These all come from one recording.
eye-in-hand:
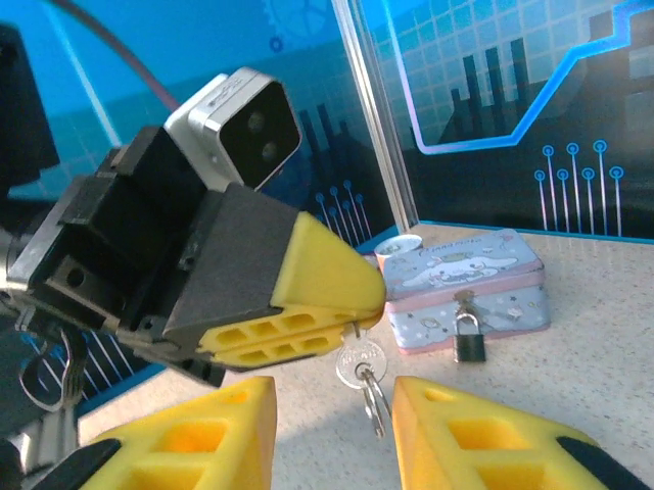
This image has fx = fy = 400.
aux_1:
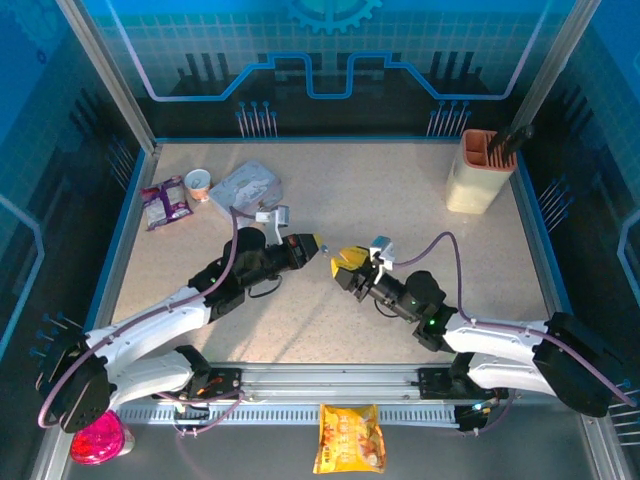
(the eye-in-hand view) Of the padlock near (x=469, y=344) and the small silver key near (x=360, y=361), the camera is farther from the padlock.
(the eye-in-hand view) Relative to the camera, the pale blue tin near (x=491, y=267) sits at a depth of 443 millimeters.
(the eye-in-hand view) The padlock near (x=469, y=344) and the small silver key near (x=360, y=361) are 327 millimeters apart.
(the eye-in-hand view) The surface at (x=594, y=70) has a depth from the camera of 525 millimeters.
